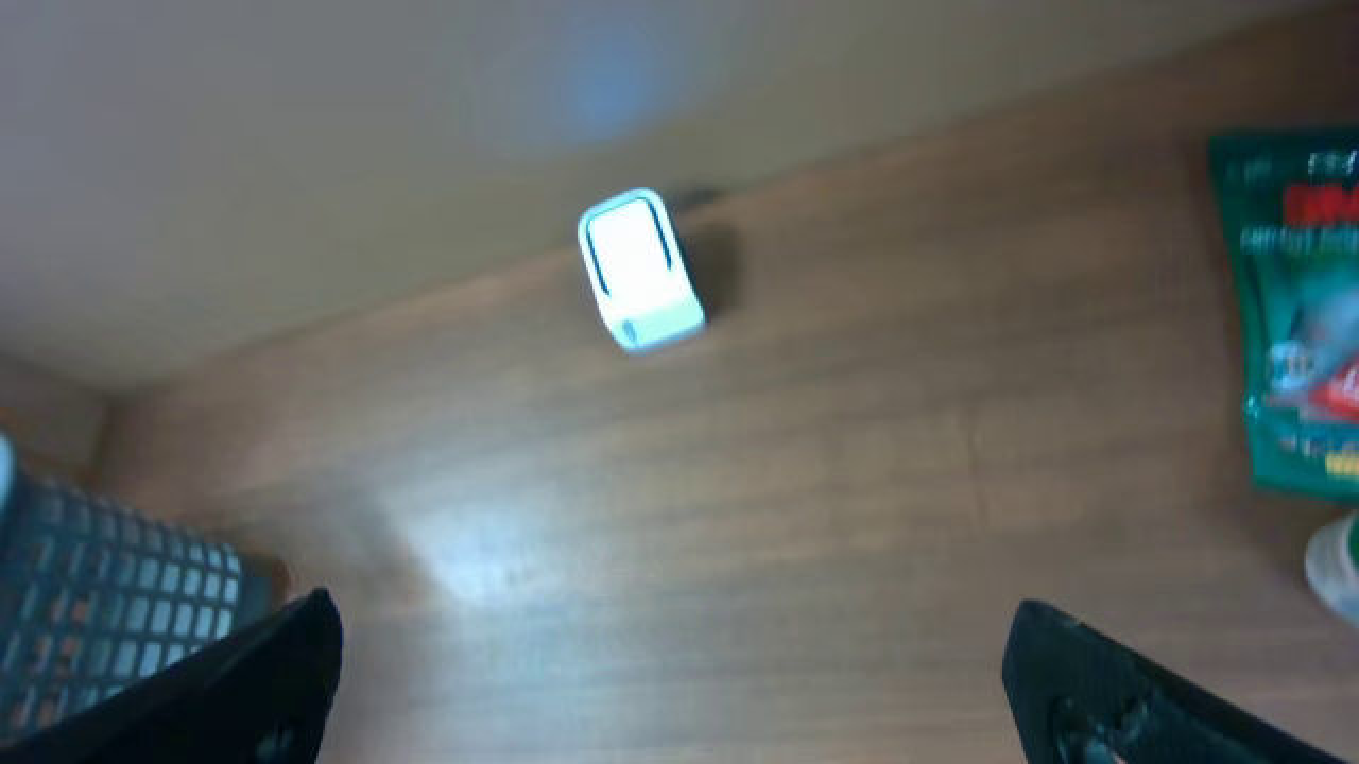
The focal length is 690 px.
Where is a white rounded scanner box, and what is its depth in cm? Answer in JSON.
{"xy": [629, 247], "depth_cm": 64.9}
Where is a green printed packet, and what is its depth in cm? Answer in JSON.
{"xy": [1285, 172], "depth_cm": 52.6}
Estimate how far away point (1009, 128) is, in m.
0.644
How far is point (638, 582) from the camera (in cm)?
59.2
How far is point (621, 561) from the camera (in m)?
0.606
